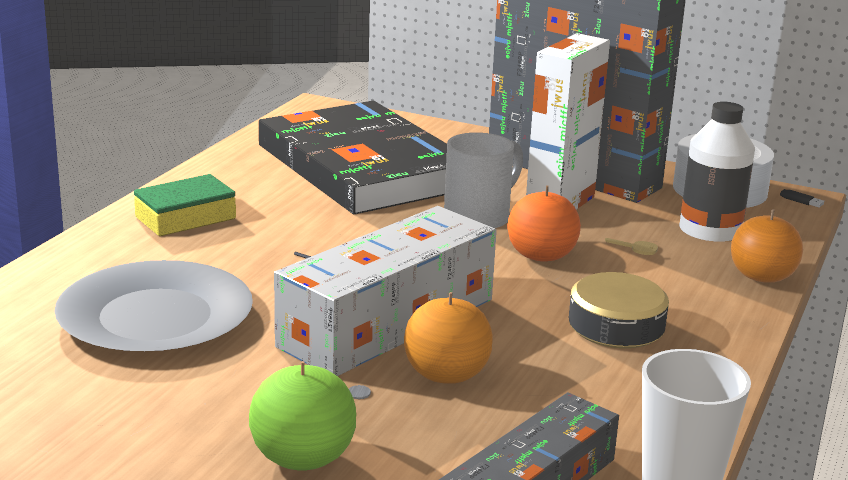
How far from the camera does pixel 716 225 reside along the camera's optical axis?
1.335 m

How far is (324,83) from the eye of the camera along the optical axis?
379.3 centimetres

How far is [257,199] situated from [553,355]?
42.1 centimetres

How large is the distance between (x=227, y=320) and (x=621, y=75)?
0.514 meters

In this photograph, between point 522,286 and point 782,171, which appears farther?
point 782,171

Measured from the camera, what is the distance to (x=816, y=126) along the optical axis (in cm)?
167.4

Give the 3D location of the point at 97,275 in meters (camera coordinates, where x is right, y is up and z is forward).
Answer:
(-0.294, -0.032, 1.191)

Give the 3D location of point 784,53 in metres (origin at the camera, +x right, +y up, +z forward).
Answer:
(0.452, 0.234, 1.656)

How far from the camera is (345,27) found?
393.5cm

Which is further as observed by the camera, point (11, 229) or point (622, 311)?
point (11, 229)

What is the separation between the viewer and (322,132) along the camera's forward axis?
4.907 feet

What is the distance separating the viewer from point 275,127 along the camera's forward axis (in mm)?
1505

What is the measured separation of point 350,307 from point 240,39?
2.941 meters

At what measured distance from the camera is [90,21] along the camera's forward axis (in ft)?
12.405

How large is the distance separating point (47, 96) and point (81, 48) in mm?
1585

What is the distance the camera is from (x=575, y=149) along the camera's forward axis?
1.358 metres

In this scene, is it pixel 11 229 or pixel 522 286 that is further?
pixel 11 229
